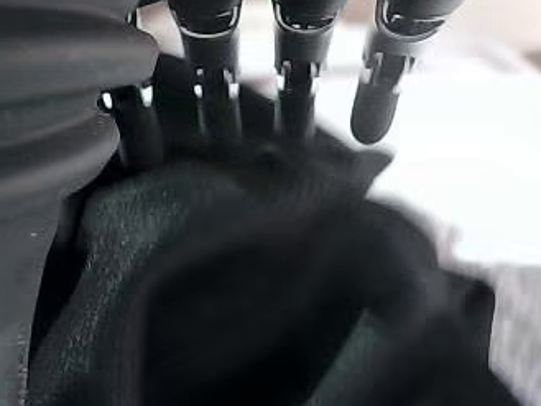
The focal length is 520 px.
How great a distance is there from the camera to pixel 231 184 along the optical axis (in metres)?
0.142

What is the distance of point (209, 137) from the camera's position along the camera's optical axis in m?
0.161

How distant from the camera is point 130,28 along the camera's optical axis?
0.220ft

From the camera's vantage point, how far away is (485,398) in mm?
124

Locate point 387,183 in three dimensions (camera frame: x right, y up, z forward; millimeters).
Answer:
(57, 9, 259)

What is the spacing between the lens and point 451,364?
129 mm

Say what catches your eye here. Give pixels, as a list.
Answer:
- dark cloth (285, 365)

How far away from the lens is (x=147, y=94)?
5.72 inches

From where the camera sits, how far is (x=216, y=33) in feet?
0.447

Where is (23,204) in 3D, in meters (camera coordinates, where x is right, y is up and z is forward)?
(-0.029, 0.000, 0.059)

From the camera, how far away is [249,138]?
16.6cm

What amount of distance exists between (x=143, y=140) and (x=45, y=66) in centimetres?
9.3

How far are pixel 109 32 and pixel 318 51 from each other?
0.296ft

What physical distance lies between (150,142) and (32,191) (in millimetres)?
90
